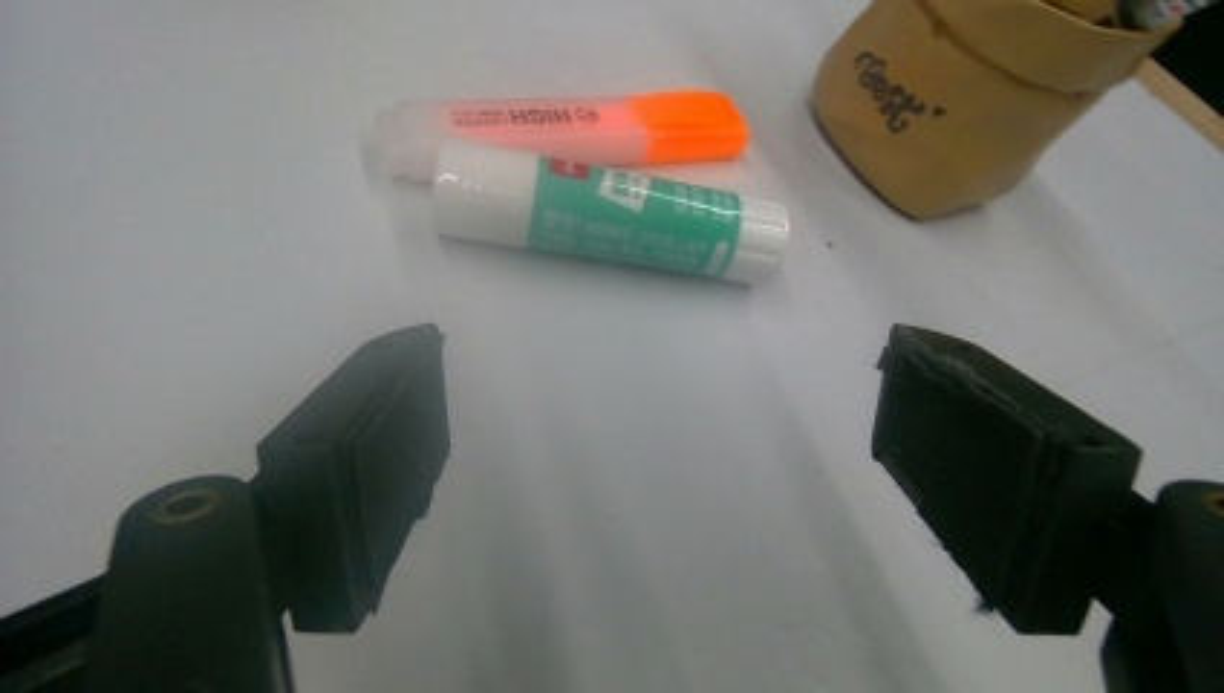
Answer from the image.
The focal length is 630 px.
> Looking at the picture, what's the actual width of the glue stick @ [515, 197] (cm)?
Measured across, the glue stick @ [515, 197] comes to 2.3 cm.
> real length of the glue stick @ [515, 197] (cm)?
The maximum extent of the glue stick @ [515, 197] is roughly 9.6 cm.
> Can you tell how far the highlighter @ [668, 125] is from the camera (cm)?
In camera coordinates, the highlighter @ [668, 125] has a depth of 20.4 cm.
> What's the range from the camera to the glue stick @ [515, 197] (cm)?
The glue stick @ [515, 197] appears at a camera distance of 16.2 cm.
